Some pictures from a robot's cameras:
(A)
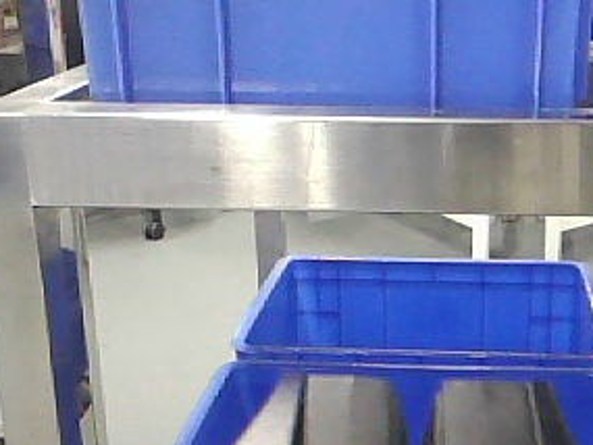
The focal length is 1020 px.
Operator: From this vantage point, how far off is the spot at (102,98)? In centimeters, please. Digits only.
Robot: 65.5
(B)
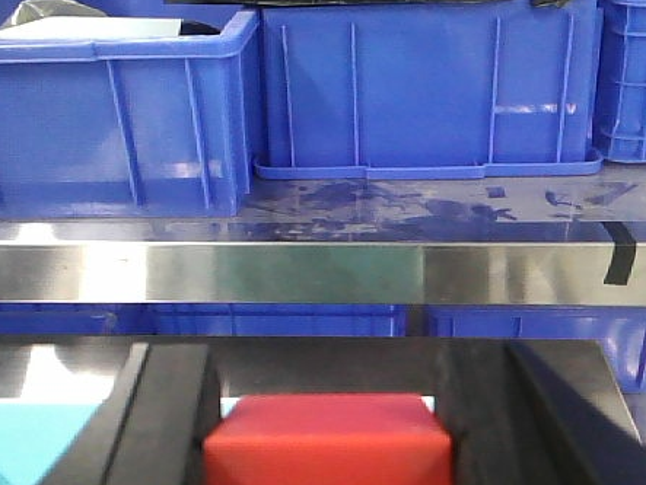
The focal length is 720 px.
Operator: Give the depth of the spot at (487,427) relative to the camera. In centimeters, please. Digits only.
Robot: 9.1
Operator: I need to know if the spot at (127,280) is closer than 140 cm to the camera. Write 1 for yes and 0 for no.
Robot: 1
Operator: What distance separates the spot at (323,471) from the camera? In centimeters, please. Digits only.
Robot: 9.8
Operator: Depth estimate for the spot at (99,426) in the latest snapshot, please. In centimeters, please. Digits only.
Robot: 9.3
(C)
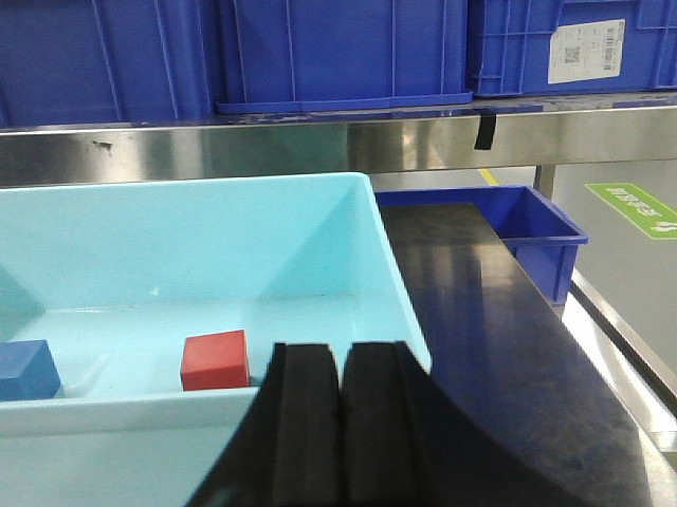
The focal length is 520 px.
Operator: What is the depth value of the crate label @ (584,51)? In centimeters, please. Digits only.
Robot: 70.5
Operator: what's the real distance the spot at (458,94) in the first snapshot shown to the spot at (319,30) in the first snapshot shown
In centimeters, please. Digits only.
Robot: 9.8
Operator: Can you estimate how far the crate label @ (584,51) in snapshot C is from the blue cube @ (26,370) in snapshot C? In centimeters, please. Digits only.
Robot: 72.5
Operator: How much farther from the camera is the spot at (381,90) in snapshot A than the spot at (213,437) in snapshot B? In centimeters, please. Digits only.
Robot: 56.1
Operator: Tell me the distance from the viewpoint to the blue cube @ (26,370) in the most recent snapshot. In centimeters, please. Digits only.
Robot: 29.0
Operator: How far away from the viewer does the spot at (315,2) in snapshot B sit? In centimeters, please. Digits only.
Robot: 65.7
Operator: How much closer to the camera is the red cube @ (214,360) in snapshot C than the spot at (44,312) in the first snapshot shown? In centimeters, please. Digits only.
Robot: 31.3
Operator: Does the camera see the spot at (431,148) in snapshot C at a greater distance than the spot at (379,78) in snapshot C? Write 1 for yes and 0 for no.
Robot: 0
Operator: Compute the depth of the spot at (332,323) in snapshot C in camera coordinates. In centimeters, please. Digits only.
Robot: 37.8
